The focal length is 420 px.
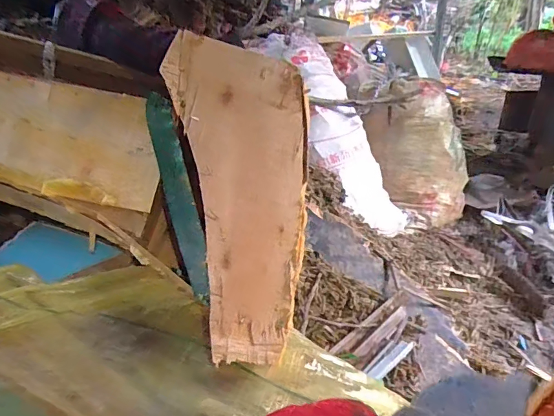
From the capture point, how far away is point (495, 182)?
1896 mm

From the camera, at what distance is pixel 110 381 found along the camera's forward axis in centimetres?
63.7

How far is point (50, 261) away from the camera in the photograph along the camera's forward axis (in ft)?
3.092

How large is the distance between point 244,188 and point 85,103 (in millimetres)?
375

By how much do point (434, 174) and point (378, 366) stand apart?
34.25 inches

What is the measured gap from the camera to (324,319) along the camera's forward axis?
97.3 cm

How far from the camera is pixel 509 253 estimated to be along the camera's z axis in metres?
1.480

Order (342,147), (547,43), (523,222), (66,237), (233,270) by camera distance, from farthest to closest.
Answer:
1. (547,43)
2. (523,222)
3. (342,147)
4. (66,237)
5. (233,270)

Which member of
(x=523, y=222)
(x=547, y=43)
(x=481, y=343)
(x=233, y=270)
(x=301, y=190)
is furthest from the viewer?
(x=547, y=43)

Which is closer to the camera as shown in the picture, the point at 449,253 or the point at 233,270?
the point at 233,270

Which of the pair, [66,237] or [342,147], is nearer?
[66,237]

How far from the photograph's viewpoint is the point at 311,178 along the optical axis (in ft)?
4.137

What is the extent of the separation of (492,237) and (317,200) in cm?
75.3

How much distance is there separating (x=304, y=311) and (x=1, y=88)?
751 millimetres

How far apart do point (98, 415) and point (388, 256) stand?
873mm

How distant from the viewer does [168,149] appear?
0.808m

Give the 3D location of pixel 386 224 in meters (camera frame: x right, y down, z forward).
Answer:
(0.355, 0.054, 1.393)

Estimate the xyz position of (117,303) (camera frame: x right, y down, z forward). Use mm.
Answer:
(-285, 171, 742)

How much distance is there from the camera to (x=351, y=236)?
112.6 cm

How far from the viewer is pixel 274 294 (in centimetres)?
68.7

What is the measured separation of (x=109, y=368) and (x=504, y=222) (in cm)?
134.4

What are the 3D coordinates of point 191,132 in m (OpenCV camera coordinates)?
(-0.157, -0.137, 0.781)

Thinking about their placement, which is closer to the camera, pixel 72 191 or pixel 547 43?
pixel 72 191
